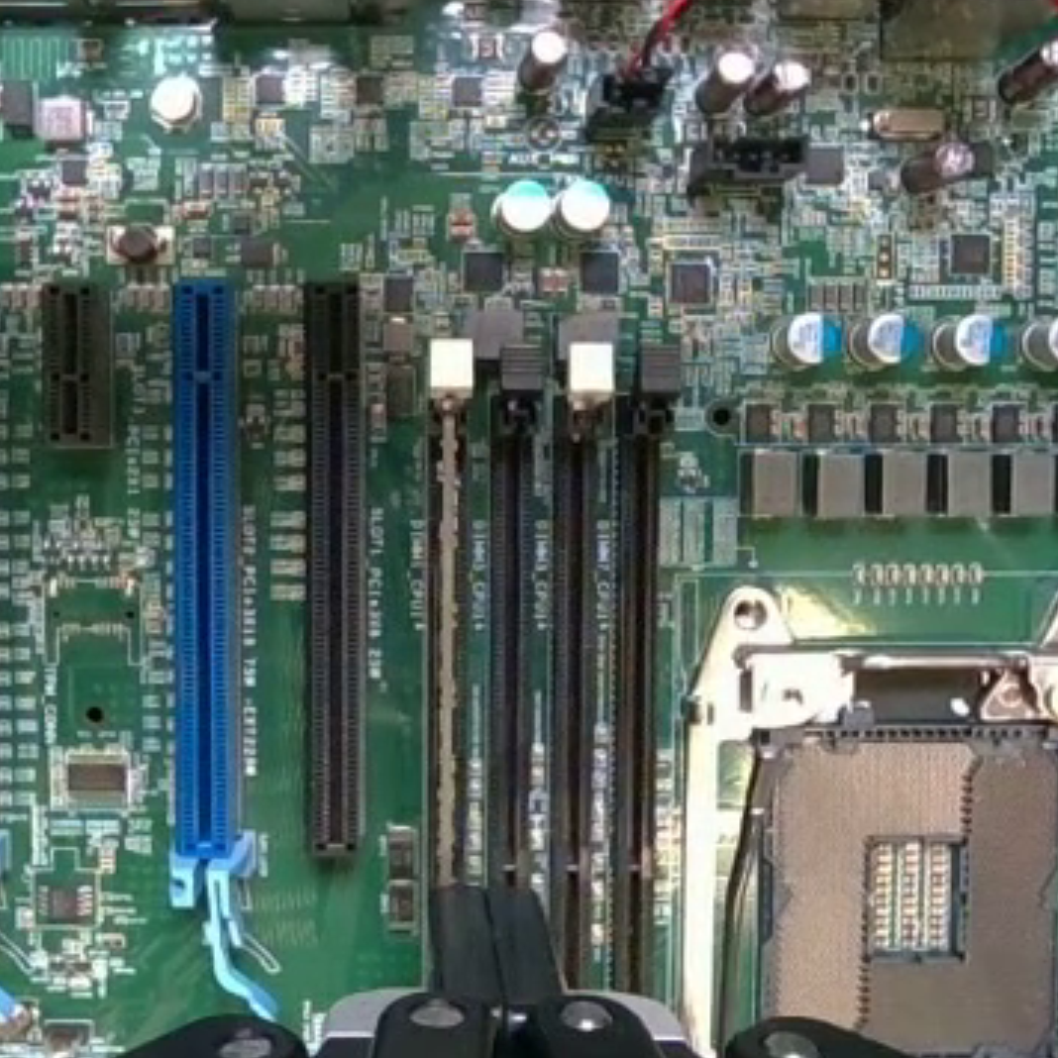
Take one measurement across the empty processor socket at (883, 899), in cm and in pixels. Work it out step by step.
Real size ≈ 4.8 cm
Endpoints: (768, 899), (1053, 899)
Apparent size = 1053 - 768 = 285 px
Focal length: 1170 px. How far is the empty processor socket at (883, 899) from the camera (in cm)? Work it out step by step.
Depth = focal length * real size / apparent size = 1170 * 4.8 / 285 = 19.7 cm
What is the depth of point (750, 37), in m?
0.19
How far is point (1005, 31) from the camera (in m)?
0.18
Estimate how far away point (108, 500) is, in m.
0.19
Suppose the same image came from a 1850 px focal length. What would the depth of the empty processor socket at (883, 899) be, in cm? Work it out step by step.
Depth = focal length * real size / apparent size = 1850 * 4.8 / 285 = 31.2 cm
